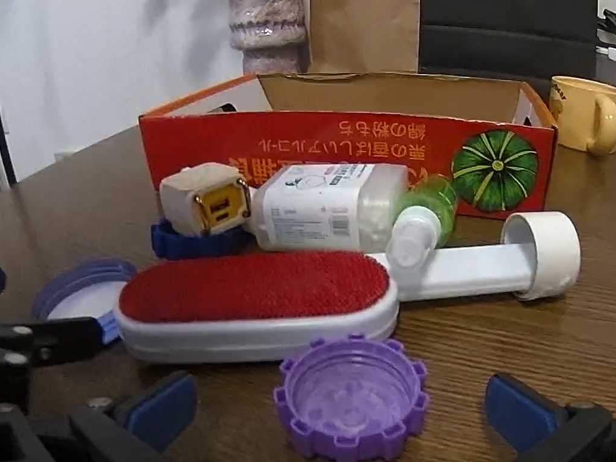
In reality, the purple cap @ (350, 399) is 50 mm wide.
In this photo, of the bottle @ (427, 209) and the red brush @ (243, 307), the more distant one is the bottle.
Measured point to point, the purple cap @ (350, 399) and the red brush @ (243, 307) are 61 mm apart.
